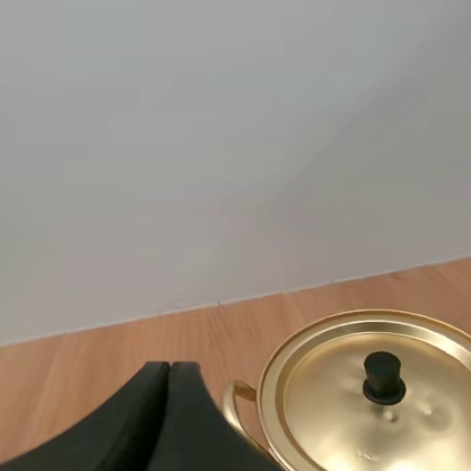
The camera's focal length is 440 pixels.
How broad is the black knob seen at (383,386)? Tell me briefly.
My estimate is 2.0 cm.

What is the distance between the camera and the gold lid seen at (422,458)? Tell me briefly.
It's 25.5 cm away.

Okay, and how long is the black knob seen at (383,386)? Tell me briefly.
Estimated 3.4 cm.

